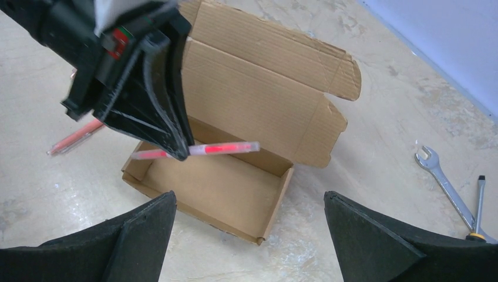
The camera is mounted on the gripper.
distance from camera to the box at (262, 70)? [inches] 11.7
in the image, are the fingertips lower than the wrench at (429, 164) yes
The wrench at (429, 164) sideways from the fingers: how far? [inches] right by 10.5
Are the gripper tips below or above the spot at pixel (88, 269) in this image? above
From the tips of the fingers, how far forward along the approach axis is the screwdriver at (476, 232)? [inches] 3.3
